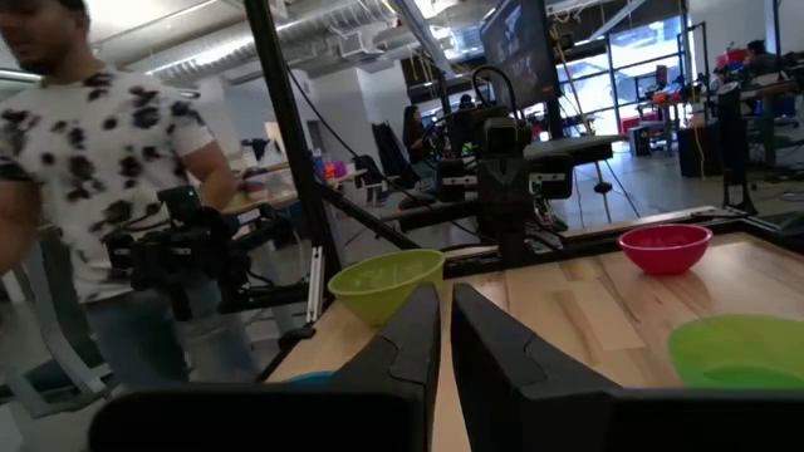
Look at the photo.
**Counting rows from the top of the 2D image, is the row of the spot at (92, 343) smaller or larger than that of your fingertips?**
Larger.

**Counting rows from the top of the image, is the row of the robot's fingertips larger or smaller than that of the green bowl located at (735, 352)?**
Smaller.

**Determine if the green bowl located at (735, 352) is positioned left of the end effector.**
No.

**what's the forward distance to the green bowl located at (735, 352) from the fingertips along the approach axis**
20.9 cm.

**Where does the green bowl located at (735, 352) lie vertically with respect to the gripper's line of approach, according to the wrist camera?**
Down 17.9 cm.

